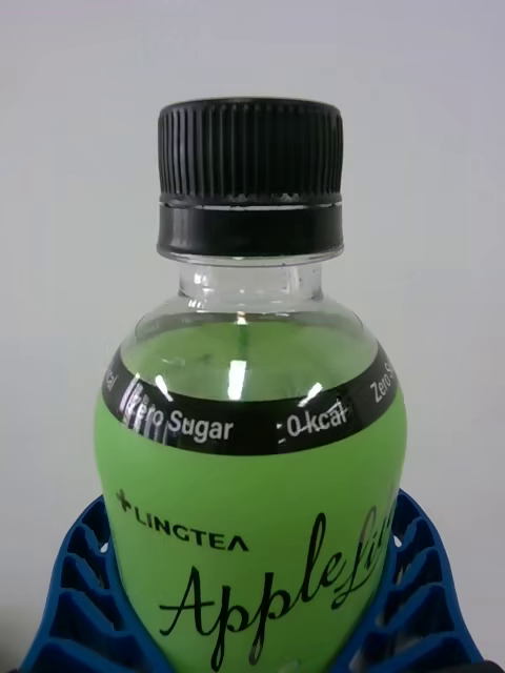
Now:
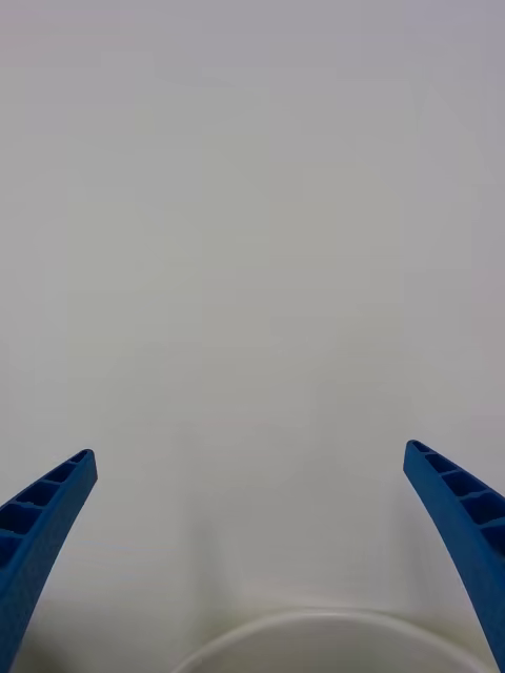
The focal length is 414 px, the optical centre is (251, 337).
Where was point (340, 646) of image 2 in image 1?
out of view
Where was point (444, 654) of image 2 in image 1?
out of view
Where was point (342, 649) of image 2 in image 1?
out of view
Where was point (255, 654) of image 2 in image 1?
out of view
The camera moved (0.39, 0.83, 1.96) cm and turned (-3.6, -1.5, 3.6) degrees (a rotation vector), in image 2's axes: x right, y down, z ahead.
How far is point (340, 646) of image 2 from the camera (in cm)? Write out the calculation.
Match in image 1: out of view, so can't triangulate
Estimated depth ≈ 21.6 cm
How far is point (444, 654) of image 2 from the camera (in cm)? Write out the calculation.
Match in image 1: out of view, so can't triangulate
Estimated depth ≈ 19.7 cm
